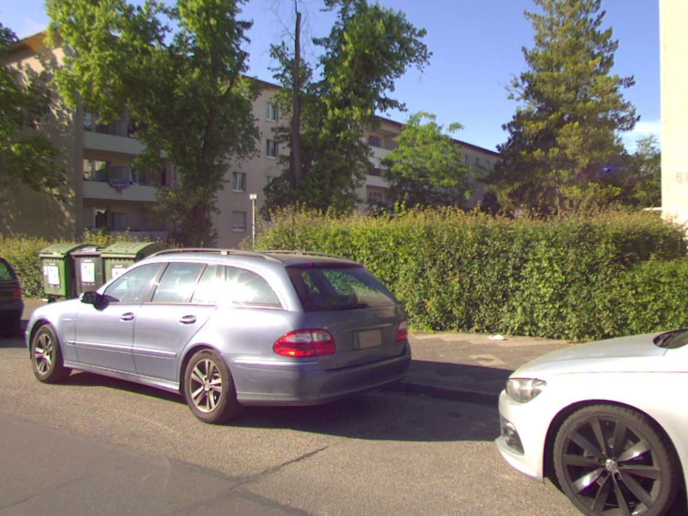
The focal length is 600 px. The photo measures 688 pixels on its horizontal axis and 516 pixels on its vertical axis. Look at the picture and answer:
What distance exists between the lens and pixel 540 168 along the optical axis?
88.0ft

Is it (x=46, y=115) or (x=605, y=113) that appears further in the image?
(x=46, y=115)

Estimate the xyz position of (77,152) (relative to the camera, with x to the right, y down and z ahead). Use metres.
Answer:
(-14.69, -5.69, 34.49)

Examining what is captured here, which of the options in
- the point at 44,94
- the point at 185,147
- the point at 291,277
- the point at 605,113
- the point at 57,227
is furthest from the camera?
the point at 57,227

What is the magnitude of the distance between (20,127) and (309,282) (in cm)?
3511

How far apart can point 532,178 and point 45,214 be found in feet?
89.9

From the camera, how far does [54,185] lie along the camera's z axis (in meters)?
31.5

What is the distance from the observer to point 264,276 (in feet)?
17.0

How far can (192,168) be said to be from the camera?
2983cm

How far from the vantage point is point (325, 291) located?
5.12m

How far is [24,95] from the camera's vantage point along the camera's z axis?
30599 millimetres

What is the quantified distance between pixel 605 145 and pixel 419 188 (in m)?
12.0

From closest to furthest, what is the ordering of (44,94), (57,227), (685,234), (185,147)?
(685,234) → (185,147) → (44,94) → (57,227)

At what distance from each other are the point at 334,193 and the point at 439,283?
64.1 feet

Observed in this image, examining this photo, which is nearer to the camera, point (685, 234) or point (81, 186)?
point (685, 234)

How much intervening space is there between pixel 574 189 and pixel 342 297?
22.6 meters

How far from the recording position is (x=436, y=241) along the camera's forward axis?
30.3 feet

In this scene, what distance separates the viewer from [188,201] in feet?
94.1

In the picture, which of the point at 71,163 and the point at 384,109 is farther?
the point at 71,163

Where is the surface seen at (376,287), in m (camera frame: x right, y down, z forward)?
(0.32, 0.27, 5.75)

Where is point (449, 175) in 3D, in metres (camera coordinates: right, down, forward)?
(6.81, -5.13, 37.97)

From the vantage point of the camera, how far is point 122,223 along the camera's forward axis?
37.3 meters

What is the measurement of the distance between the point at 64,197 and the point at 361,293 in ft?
111
